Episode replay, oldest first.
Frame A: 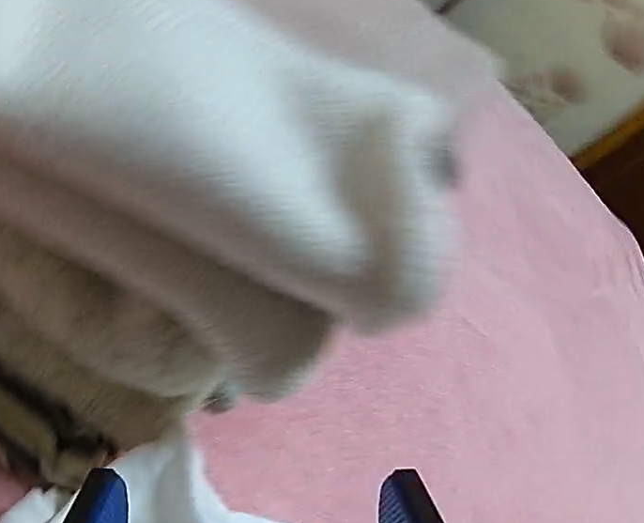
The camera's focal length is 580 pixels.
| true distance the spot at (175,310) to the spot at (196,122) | 4.9 centimetres |
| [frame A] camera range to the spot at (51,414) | 17.6 centimetres |
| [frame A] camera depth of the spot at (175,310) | 14.2 centimetres |
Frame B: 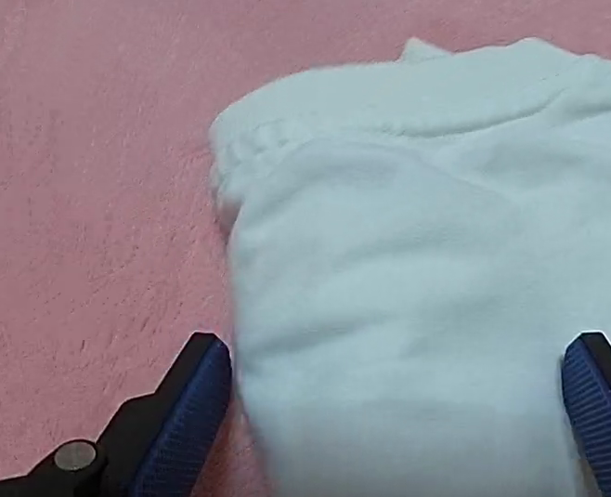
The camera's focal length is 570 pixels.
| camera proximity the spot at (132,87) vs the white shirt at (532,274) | the white shirt at (532,274) |
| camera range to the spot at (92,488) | 7.7 centimetres |
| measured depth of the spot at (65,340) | 13.8 centimetres |
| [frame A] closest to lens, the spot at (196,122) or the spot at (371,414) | the spot at (196,122) |
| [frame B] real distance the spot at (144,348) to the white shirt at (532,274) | 9.5 centimetres |
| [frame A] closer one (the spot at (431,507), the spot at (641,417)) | the spot at (431,507) |
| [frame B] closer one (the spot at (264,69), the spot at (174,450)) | the spot at (174,450) |
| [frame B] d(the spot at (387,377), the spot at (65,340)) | 8.2 centimetres |
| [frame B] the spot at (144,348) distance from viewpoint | 13.7 centimetres |
